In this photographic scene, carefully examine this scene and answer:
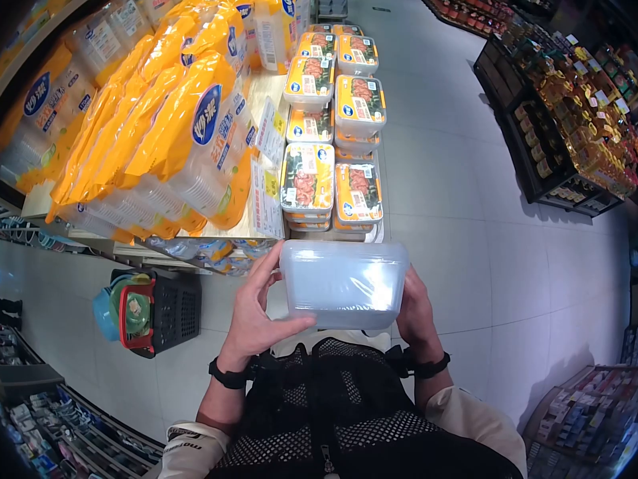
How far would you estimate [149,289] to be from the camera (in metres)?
0.77

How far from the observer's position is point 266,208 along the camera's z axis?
0.46m

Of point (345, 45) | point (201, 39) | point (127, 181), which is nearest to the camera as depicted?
point (127, 181)

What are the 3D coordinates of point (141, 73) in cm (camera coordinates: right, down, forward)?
(-37.3, -34.3, 31.9)

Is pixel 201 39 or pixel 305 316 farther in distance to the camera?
pixel 201 39

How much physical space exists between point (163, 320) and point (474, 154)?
8.398 ft

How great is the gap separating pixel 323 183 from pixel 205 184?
0.26 meters

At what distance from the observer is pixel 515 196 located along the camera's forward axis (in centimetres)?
159.5

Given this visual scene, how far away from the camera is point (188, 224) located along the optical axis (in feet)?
1.51

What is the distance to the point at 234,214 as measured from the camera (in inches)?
18.98

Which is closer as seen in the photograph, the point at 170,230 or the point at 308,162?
the point at 170,230

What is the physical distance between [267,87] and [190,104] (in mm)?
413

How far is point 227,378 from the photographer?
0.29m

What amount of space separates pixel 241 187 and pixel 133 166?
25.0 centimetres

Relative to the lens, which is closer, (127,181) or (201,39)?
(127,181)

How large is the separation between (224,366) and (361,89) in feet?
2.06

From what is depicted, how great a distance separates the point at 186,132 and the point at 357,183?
0.44 meters

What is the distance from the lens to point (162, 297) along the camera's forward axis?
884 mm

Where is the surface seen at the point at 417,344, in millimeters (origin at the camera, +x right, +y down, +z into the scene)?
(149, 160, 329)

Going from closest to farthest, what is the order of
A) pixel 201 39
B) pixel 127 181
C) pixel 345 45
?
pixel 127 181
pixel 201 39
pixel 345 45

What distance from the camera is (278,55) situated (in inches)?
21.84

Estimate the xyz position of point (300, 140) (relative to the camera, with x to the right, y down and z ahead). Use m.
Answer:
(-0.046, -0.238, 0.558)

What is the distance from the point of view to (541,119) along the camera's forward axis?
52.06 inches
